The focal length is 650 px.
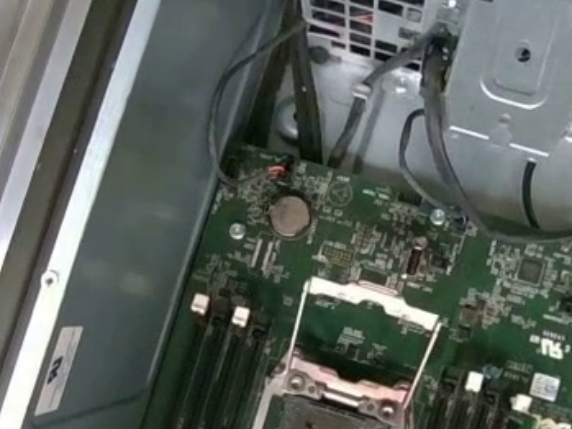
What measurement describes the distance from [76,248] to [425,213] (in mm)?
190

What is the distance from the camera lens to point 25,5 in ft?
1.280

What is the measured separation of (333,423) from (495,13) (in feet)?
0.642

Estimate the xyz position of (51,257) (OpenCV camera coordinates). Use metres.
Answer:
(-0.064, 0.012, 0.184)

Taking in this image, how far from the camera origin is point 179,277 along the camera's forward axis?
325mm

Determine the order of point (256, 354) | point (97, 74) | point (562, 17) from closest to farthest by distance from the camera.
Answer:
point (97, 74), point (562, 17), point (256, 354)

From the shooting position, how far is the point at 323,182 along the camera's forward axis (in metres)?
0.332

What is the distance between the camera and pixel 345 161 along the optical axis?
0.349m

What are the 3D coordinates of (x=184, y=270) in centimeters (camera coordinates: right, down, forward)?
(-5.0, 2.9, 32.6)

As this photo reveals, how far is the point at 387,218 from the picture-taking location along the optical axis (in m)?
0.325

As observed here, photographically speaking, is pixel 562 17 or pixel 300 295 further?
pixel 300 295

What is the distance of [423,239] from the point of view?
31.1 cm

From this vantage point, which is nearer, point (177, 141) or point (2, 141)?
point (177, 141)

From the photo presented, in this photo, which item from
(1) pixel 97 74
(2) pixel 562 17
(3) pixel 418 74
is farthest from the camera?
(3) pixel 418 74

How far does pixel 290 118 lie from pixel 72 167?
0.182 meters

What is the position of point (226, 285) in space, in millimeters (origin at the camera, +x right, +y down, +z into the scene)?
(-29, 36, 329)

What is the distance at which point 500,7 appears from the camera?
9.97 inches

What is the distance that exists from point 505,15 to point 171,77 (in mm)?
129

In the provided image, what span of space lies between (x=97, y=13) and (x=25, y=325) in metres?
0.089

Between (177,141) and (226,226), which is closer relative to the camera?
(177,141)

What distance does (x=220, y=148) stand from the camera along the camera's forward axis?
0.328m

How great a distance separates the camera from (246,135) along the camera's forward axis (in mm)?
356

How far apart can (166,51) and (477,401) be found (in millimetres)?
208
